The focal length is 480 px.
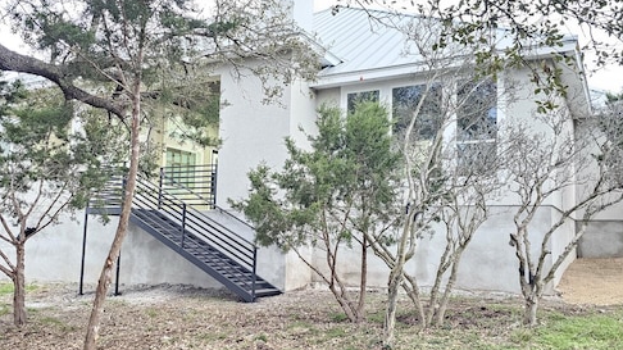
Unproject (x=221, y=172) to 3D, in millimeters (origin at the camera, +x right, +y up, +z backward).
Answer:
(-2079, 57, -11052)

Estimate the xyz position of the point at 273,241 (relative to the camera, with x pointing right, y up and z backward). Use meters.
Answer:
(-0.54, -0.96, -6.89)

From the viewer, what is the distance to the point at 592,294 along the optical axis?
929 cm

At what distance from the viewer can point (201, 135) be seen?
7.13m

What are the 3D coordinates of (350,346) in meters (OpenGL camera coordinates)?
(0.45, -1.99, -5.53)

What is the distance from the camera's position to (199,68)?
21.7ft

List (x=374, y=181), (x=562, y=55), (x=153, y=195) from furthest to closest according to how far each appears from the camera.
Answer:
(x=153, y=195) → (x=374, y=181) → (x=562, y=55)

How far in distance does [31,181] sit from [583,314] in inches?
338

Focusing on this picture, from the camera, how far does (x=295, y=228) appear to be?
692cm

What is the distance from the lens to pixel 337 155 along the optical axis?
22.7ft

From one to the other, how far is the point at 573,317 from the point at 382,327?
298 cm

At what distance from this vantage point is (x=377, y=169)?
6819 millimetres

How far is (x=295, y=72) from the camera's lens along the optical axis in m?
8.10

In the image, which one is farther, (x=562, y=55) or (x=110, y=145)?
(x=110, y=145)

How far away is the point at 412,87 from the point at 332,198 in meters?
4.42

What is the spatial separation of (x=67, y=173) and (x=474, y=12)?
20.4ft

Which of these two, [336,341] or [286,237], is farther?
[286,237]

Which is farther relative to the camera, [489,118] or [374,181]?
[489,118]

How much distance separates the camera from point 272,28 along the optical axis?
7111 mm

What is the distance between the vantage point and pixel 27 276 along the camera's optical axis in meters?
12.8

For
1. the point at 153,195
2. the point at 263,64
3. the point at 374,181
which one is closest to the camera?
the point at 374,181

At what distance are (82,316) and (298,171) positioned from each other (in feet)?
14.4

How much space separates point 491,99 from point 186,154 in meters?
10.2
